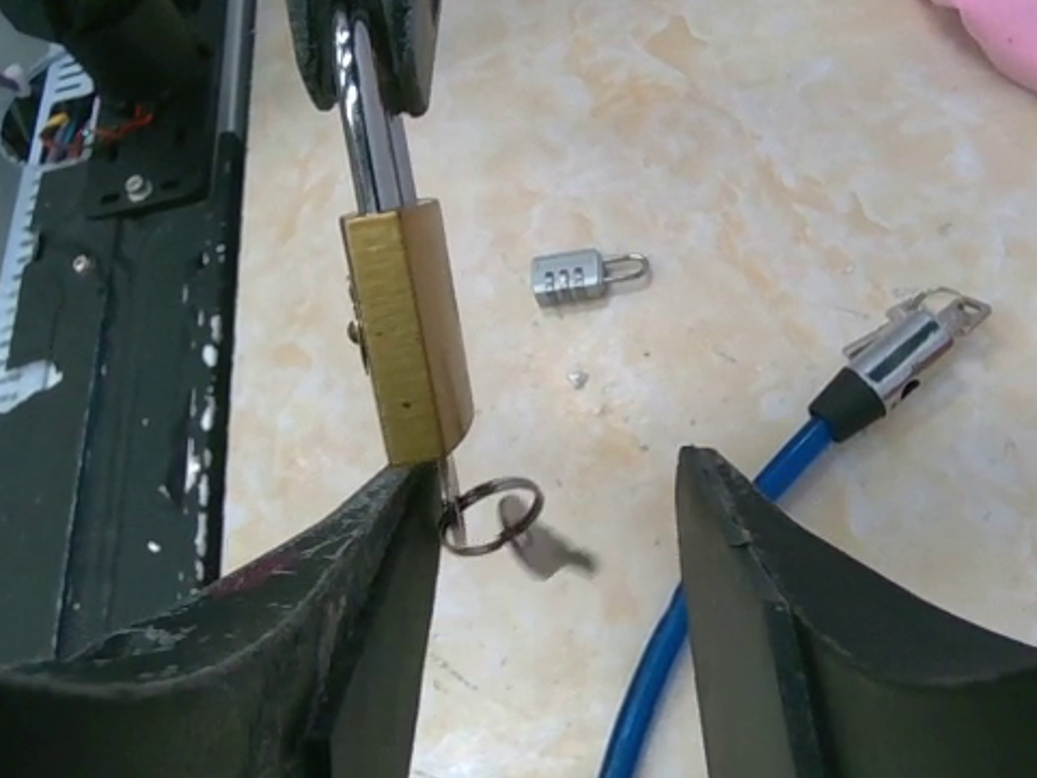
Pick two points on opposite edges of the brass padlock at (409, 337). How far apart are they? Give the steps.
Real size ≈ 3.1 cm
Edges: (389, 213), (430, 459)
Size in the image = √((430 − 389)² + (459 − 213)²) = 249 px
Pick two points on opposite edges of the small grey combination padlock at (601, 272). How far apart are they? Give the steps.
Real size ≈ 5.5 cm
Edges: (531, 283), (648, 266)
Size in the image = √((648 − 531)² + (283 − 266)²) = 118 px
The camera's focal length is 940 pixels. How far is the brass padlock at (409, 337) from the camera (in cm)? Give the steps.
Distance = focal length × real size / size in the image = 940 × 3.1 / 249 = 11.7 cm
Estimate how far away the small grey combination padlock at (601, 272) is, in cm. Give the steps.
Distance = focal length × real size / size in the image = 940 × 5.5 / 118 = 43.8 cm
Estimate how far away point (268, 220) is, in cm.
48.9
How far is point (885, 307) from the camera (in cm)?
40.1
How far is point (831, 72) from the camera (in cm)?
46.8
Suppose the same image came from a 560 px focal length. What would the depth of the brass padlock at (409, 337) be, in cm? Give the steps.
Distance = focal length × real size / size in the image = 560 × 3.1 / 249 = 7.0 cm
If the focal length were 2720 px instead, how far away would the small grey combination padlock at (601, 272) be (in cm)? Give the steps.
Distance = focal length × real size / size in the image = 2720 × 5.5 / 118 = 126.8 cm
